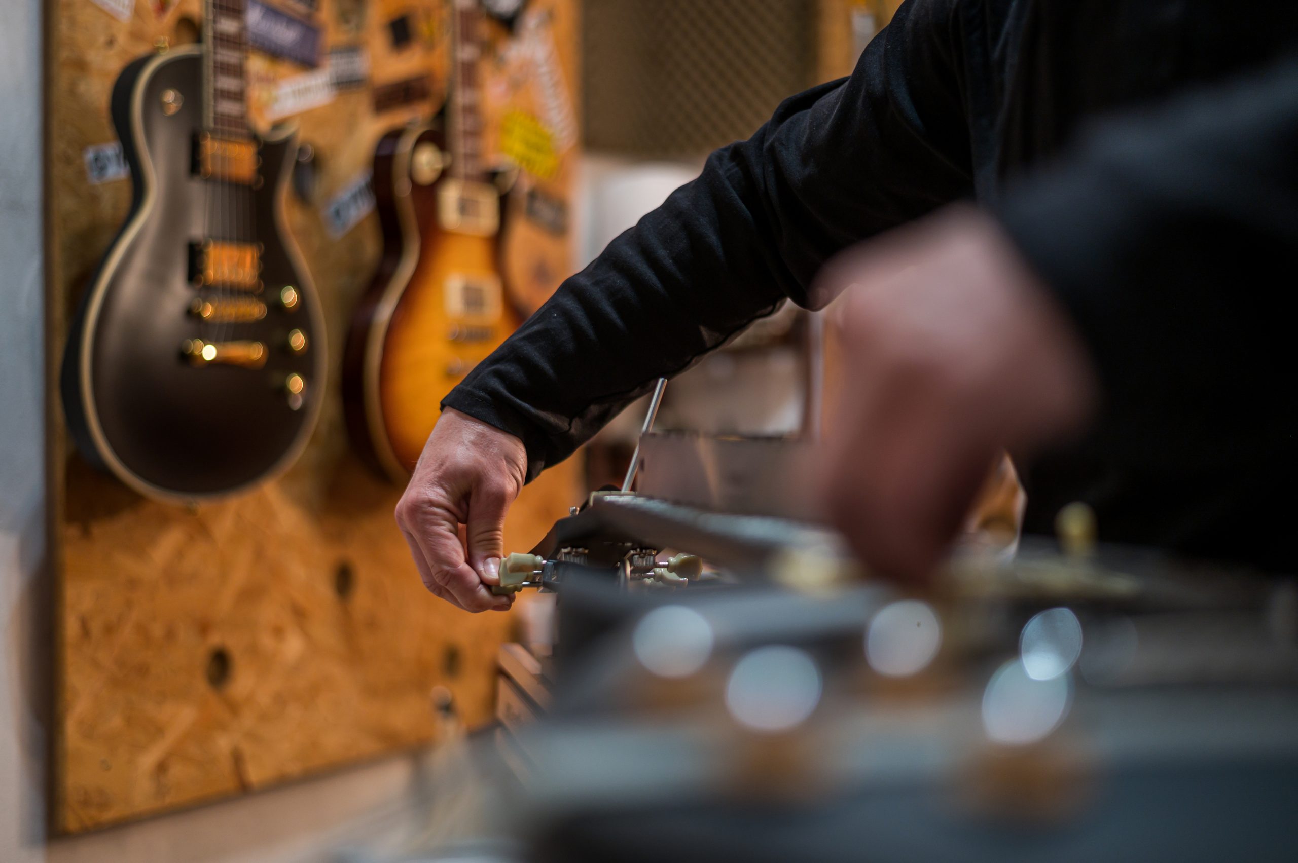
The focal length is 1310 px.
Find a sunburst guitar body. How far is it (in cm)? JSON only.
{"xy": [421, 297], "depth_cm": 159.2}
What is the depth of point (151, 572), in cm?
142.9
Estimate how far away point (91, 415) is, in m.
1.302
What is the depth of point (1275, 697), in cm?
59.6
